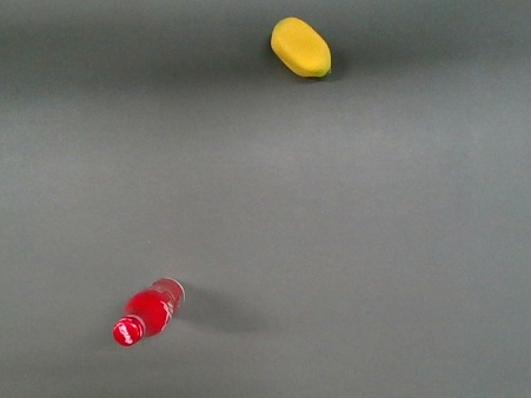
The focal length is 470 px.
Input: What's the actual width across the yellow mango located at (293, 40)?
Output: Around 4.7cm across.
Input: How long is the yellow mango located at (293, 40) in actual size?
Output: 7.8cm end to end.
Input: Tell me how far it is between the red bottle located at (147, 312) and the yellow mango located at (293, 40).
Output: ~34.2cm
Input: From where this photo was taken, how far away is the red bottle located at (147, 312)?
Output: I'd estimate 49.4cm.
